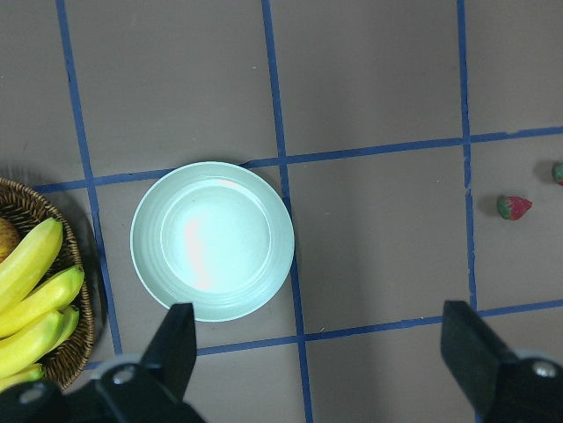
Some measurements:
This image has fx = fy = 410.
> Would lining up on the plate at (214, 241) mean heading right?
no
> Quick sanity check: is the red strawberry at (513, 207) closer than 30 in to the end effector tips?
yes
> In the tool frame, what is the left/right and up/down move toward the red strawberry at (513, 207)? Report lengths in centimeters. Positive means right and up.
(26.2, -3.2)
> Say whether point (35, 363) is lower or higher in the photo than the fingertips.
lower
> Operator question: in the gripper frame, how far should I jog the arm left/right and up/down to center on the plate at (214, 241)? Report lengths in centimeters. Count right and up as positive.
(-11.2, -7.4)
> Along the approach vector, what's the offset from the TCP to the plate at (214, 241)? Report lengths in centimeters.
34.6
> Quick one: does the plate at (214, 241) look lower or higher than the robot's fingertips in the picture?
higher
